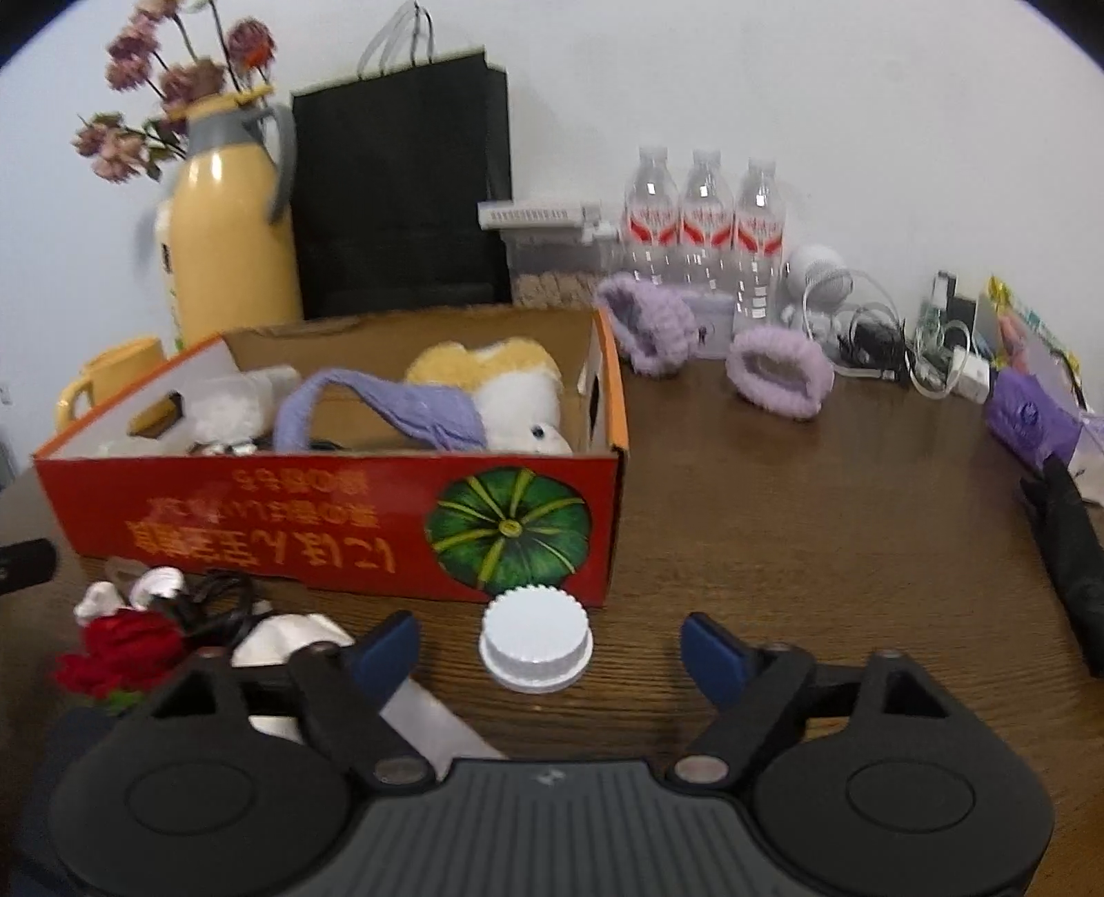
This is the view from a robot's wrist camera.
the spot where the round white ribbed plastic lid located at (537, 642) is: what camera-relative move (left/right, up/down, forward/back) gets the open red cardboard box located at (332, 511) there? (in centimeters)
Right 7.7cm, down 4.3cm, back 1.1cm.
Does the round white ribbed plastic lid measure over 8cm across? True or false?
False.
